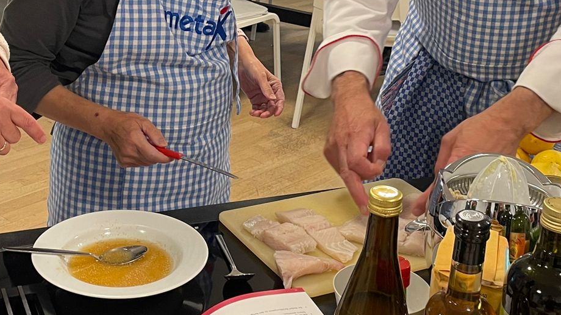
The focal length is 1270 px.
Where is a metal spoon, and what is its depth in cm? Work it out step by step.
Position in the image: (105, 257)
Endpoints: (3, 250), (144, 253)
Size in pixels = √((144 − 3)² + (253 − 250)²) = 141 px
True size ≈ 18.0 cm
Depth = focal length × true size / size in pixels = 1270 × 18.0 / 141 = 162.1 cm
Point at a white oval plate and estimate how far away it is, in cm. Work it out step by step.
Position in the image: (130, 230)
Endpoints: (33, 256), (206, 248)
Size in pixels = √((206 − 33)² + (256 − 248)²) = 173 px
True size ≈ 22.6 cm
Depth = focal length × true size / size in pixels = 1270 × 22.6 / 173 = 165.9 cm
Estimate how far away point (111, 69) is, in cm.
203.3
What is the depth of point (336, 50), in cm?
196.2
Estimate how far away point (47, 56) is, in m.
2.015
